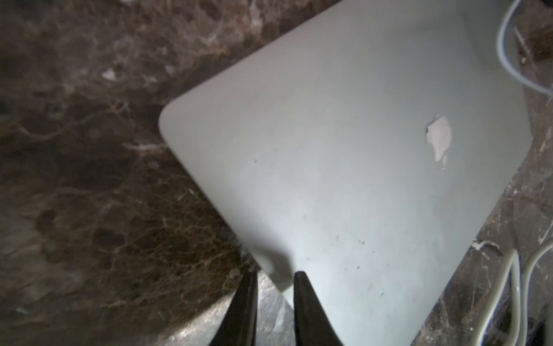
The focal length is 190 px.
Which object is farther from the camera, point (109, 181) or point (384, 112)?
point (384, 112)

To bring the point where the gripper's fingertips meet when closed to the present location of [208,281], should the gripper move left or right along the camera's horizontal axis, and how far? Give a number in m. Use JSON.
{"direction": "left", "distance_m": 0.033}

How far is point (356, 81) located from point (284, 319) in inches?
5.29

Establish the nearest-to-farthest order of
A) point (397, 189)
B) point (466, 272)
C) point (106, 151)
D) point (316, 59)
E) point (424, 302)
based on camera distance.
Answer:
point (106, 151) → point (316, 59) → point (397, 189) → point (424, 302) → point (466, 272)

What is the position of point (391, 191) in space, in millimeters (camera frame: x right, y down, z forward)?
(75, 11, 123)

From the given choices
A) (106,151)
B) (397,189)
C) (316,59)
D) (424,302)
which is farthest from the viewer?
(424,302)

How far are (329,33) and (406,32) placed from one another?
56 millimetres

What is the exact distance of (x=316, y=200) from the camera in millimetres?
102

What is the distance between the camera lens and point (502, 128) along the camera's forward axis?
0.173 m

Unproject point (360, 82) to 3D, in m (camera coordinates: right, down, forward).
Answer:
(0.048, -0.047, 0.107)

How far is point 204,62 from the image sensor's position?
0.091 meters

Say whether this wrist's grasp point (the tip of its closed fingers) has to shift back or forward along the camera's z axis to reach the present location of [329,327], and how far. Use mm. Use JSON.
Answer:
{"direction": "back", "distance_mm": 33}

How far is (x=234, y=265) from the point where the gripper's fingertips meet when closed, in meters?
0.022

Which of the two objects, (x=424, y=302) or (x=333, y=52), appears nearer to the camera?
(x=333, y=52)

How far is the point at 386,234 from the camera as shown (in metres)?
0.122

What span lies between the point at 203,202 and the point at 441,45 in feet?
0.599

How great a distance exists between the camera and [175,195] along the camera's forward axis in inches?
3.50

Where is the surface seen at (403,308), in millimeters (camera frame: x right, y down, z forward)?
(92, 90, 137)

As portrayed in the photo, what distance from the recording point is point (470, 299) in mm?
207

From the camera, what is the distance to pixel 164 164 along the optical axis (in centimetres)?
8.7

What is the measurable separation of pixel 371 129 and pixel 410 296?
0.119 metres

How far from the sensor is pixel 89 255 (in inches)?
3.06

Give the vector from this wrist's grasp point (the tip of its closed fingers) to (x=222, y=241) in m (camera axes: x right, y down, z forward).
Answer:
(-0.026, -0.018, 0.003)

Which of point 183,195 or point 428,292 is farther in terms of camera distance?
point 428,292

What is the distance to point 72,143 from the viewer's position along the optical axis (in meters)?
0.074

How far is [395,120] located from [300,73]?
67mm

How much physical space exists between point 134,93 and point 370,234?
0.455ft
